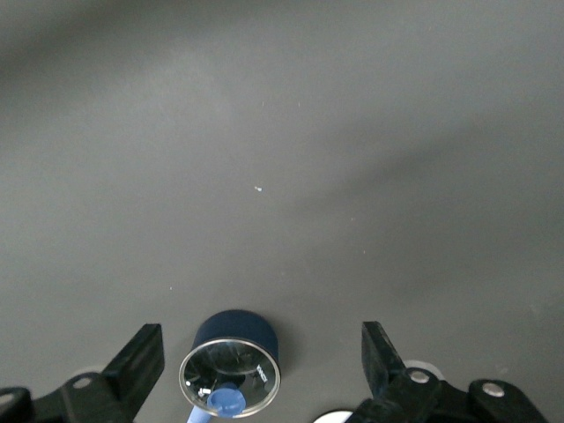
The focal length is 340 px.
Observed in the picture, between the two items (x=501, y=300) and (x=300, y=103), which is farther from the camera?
(x=501, y=300)

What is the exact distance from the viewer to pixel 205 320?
0.631 meters

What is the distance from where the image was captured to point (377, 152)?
53.2 cm

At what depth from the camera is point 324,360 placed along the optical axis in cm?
66.7

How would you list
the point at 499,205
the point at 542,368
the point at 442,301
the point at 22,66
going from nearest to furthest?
1. the point at 22,66
2. the point at 499,205
3. the point at 442,301
4. the point at 542,368

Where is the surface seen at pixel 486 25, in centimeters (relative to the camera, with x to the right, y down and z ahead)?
(28.1, -26.5, 47.2)

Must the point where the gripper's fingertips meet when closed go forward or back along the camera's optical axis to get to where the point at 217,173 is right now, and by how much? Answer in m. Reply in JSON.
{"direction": "forward", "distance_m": 0.375}

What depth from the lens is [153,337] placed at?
5.58 inches

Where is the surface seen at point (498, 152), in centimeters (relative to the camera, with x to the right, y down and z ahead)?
(33.7, -9.8, 53.4)

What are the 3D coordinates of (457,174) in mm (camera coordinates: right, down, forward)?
(278, -65, 545)

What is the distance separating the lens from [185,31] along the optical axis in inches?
18.51

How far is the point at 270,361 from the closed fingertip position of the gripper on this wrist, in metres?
0.439

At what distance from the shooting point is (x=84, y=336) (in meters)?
0.640

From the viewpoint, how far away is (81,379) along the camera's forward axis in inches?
4.27

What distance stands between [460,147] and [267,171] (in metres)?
0.304

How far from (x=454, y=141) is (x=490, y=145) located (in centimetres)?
5.9

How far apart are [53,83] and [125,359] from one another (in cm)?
52.1

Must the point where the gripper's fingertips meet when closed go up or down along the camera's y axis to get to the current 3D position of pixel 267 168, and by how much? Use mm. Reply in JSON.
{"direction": "up", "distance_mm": 135}

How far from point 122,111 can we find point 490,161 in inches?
22.60

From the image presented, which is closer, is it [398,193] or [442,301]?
[398,193]

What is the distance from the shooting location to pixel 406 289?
2.021 feet

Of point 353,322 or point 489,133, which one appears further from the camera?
point 353,322

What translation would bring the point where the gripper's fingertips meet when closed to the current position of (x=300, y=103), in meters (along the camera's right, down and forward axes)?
(0.034, -0.227, 0.340)

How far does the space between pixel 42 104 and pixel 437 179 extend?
0.614 metres

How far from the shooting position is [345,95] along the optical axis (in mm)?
502

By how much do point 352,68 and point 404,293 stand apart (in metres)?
0.396

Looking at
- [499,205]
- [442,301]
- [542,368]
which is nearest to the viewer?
[499,205]
